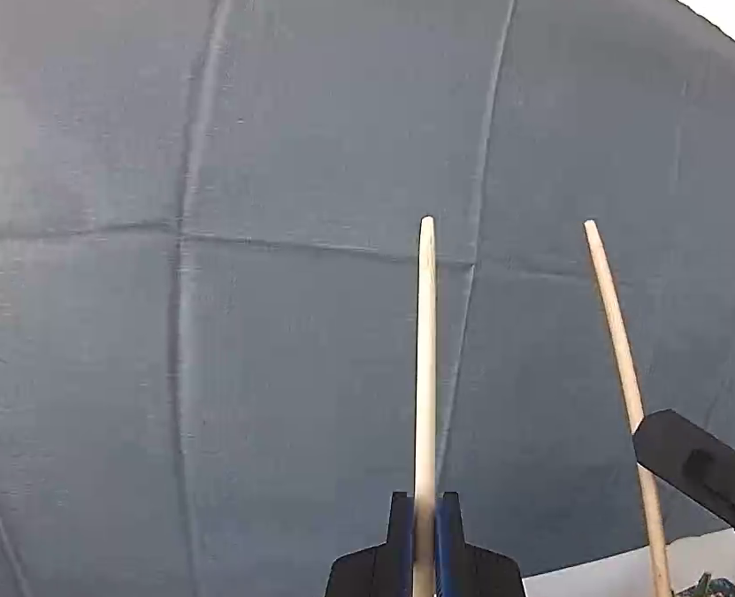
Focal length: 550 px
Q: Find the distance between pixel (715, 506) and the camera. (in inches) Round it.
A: Estimated at 5 inches.
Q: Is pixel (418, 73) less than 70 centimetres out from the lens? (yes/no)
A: yes
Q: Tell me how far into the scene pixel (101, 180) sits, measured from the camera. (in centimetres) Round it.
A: It's 30 centimetres away.
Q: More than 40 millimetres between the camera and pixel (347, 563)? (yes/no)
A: yes
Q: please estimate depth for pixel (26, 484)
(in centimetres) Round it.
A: It's 31 centimetres away.
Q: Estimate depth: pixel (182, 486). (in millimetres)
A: Roughly 354 millimetres from the viewpoint.
